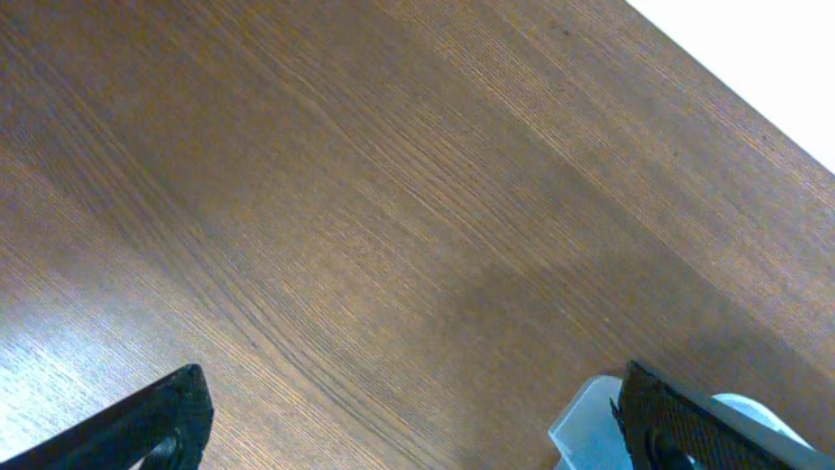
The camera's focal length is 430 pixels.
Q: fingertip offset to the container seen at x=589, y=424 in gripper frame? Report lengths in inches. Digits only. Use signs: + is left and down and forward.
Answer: [-5.4, 8.4, 6.5]
